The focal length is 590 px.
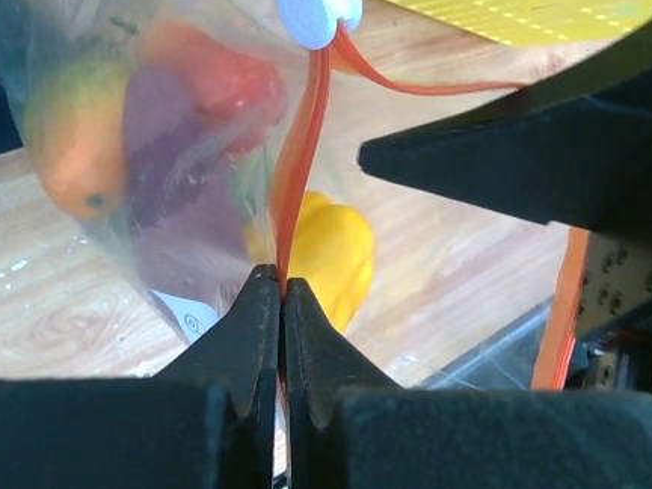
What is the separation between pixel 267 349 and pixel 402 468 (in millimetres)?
65

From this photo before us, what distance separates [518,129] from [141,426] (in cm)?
14.5

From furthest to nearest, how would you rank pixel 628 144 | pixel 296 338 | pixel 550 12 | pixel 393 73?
pixel 393 73
pixel 550 12
pixel 628 144
pixel 296 338

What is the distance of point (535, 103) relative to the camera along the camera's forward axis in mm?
155

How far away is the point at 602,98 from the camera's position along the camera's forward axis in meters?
0.141

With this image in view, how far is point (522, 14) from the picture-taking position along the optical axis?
412mm

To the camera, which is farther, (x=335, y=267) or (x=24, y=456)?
(x=335, y=267)

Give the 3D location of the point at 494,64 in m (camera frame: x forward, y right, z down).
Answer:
(0.507, 0.144, -0.155)

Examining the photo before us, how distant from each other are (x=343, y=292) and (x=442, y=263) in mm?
232

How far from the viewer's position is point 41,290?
335 mm

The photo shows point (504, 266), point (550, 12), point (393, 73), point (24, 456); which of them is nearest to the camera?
point (24, 456)

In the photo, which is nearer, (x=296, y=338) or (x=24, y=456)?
(x=24, y=456)

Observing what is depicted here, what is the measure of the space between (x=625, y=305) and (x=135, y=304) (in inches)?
11.37

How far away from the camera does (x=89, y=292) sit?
34.9cm

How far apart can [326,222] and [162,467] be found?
0.252m

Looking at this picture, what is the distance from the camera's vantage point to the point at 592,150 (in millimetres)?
157

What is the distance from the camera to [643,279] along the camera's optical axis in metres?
0.147

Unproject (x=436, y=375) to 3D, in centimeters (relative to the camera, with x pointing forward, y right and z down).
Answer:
(50.4, 9.1, 10.8)

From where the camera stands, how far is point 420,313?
0.488 meters

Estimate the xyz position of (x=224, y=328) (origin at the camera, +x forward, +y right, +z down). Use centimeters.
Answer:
(10.3, -1.8, 1.5)

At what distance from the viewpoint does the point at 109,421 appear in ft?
0.108

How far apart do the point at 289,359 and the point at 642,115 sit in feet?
0.347

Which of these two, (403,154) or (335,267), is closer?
(403,154)
